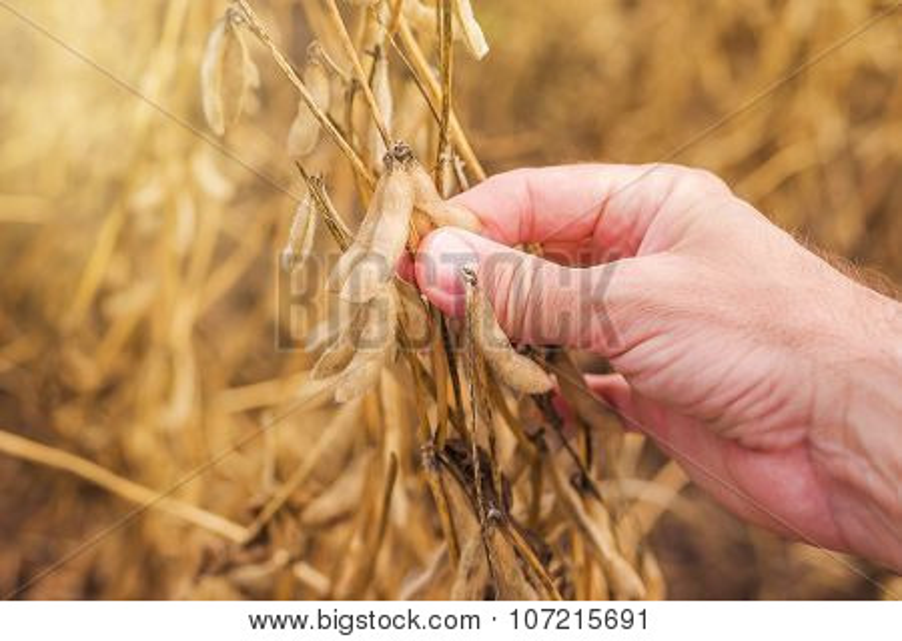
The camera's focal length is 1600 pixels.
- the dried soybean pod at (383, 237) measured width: 0.4 inches.
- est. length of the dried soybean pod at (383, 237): 1.7 inches.
